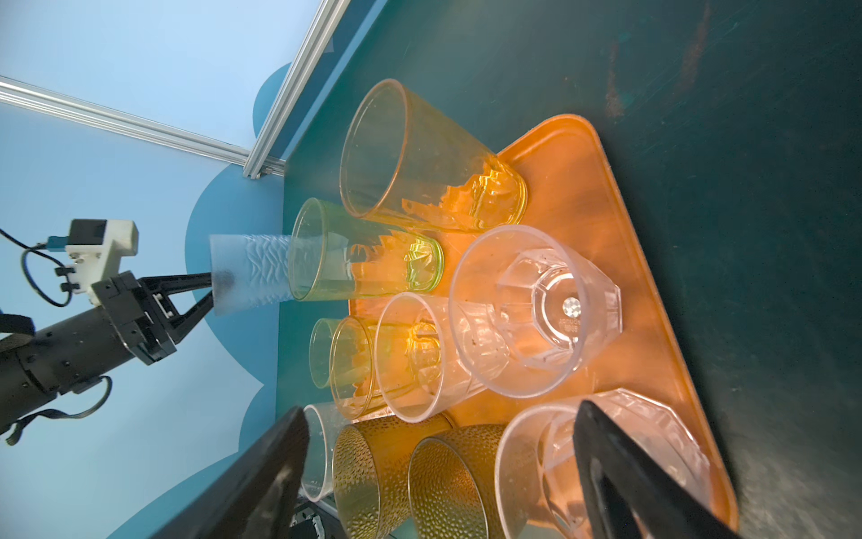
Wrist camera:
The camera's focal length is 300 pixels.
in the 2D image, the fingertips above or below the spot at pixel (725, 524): Above.
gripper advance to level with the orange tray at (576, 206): 15.9 cm.
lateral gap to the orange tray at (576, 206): 11.3 cm to the right.
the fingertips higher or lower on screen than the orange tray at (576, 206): Lower.
